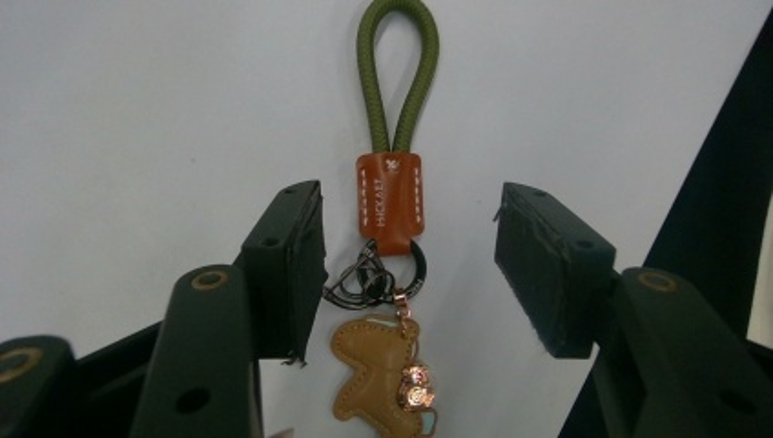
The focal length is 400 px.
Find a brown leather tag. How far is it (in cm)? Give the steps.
Location: (391, 199)
Edge pixels: (388, 155), (393, 255)
Apparent span = √((393 - 388)² + (255 - 155)²) = 100 px
True span ≈ 3.9 cm
Depth = focal length · true span / apparent span = 400 · 3.9 / 100 = 15.6 cm
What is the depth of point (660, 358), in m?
0.057
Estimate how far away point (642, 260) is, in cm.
17.9
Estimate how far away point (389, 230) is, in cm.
15.3
